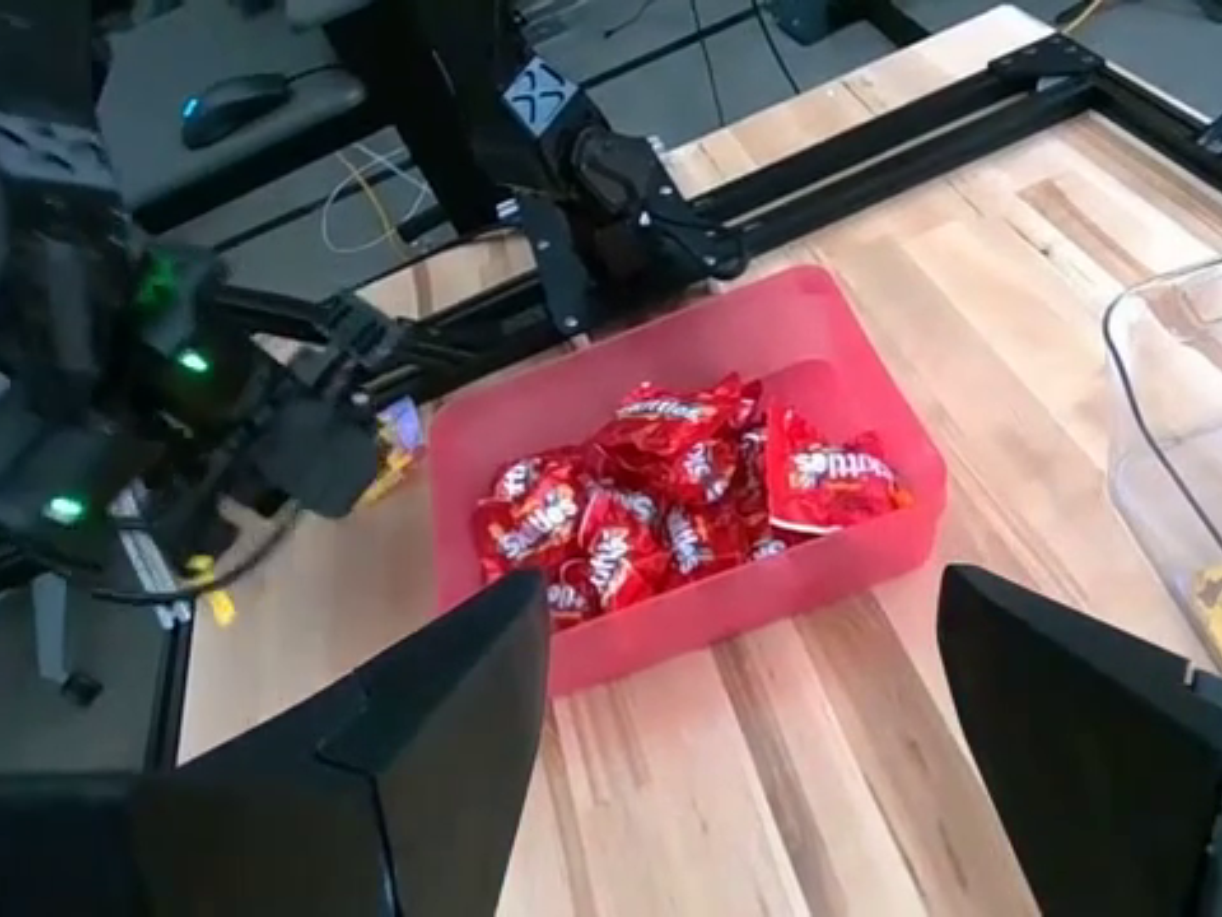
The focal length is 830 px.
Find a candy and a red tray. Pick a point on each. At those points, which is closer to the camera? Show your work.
Candy: at (833, 482), depth ≈ 43.0 cm
Red tray: at (777, 332), depth ≈ 51.1 cm
Compare the depths: 43.0 < 51.1
Answer: candy
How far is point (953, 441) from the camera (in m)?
0.465
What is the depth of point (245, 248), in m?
2.711
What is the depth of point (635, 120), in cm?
255.4
